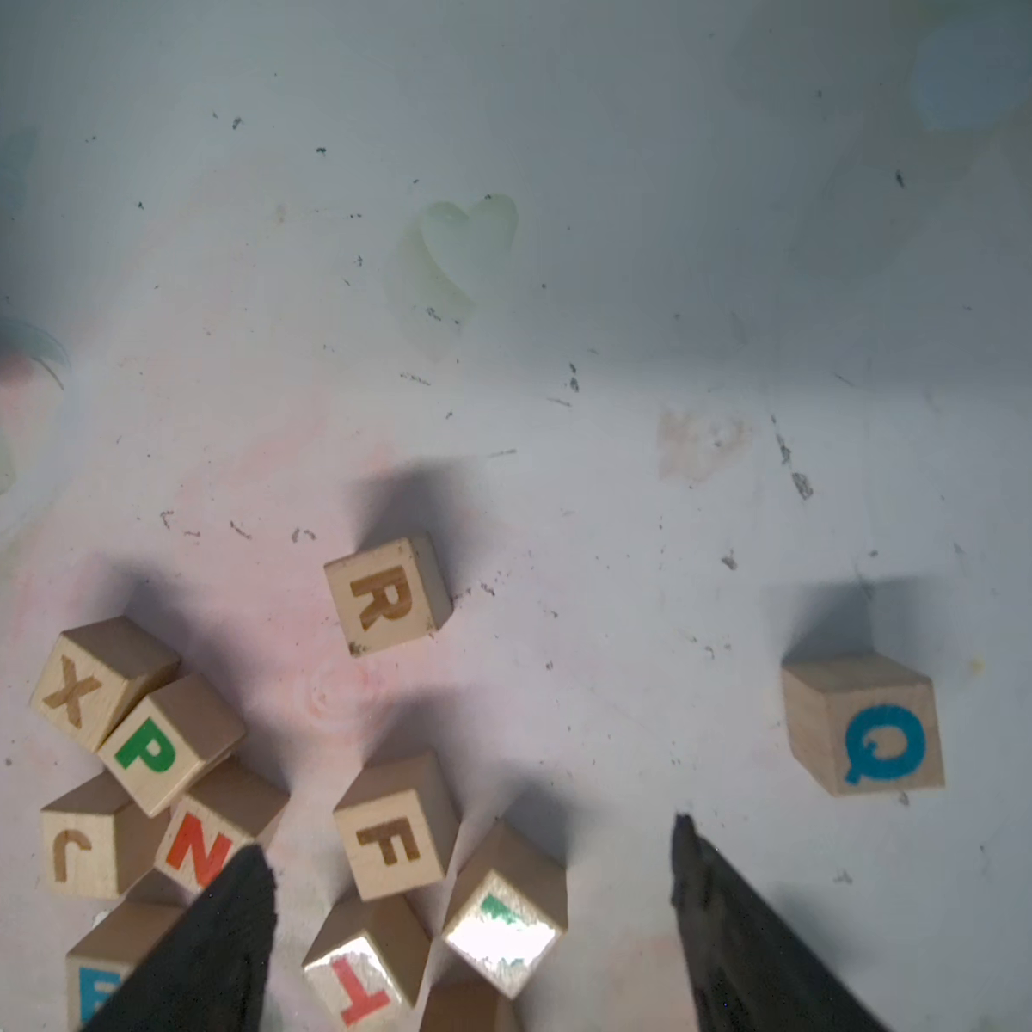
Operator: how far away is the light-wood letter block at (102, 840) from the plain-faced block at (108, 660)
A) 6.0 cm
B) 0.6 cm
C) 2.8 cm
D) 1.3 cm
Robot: A
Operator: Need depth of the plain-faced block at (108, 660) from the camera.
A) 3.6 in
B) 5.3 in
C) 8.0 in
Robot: C
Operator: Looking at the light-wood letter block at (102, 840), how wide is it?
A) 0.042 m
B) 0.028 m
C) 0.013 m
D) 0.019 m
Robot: A
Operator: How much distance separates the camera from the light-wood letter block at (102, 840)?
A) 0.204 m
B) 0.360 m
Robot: A
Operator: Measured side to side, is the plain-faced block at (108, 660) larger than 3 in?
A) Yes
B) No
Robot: B
